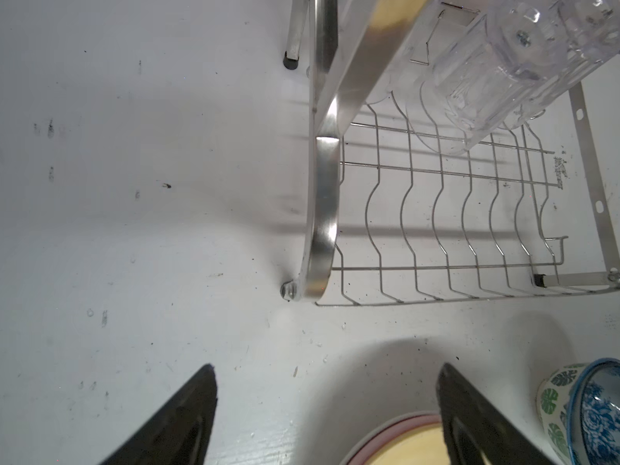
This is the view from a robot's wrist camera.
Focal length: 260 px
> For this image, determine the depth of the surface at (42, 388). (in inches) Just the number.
8.0
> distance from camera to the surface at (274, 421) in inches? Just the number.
9.0
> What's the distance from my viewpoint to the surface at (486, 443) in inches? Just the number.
2.6
